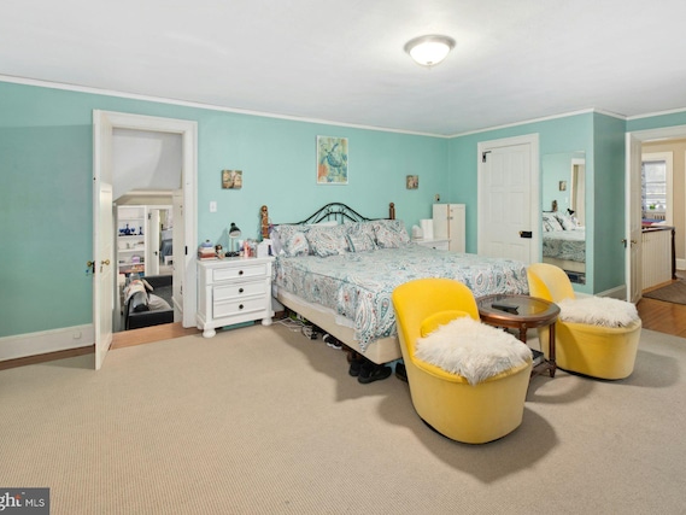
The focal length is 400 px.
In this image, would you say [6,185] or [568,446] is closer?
[568,446]

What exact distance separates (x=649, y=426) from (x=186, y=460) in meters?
2.75

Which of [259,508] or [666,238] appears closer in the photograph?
[259,508]

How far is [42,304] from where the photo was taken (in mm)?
3868

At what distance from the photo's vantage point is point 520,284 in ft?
12.8

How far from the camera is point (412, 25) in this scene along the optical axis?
2562 millimetres

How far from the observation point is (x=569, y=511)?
68.4 inches

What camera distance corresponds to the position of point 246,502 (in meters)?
1.86

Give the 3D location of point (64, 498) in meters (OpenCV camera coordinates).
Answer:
(-1.31, 1.13, 1.90)

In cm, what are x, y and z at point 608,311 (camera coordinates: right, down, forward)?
(201, 41, 296)

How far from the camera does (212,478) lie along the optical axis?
2032 mm

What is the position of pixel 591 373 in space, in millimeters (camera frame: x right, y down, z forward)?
(1914, 891, 3009)

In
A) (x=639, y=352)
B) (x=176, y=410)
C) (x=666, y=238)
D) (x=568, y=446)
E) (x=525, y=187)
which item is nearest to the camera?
(x=568, y=446)

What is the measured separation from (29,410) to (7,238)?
1.80 meters

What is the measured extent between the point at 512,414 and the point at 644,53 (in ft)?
9.67

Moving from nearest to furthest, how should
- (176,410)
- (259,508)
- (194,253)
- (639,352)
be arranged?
(259,508) < (176,410) < (639,352) < (194,253)

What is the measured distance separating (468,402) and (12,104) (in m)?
4.52

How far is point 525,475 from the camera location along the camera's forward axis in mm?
1981

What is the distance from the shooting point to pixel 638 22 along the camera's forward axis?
2520 mm

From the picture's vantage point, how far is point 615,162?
519cm

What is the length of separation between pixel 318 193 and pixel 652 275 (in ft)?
18.4

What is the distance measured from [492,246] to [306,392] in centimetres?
426
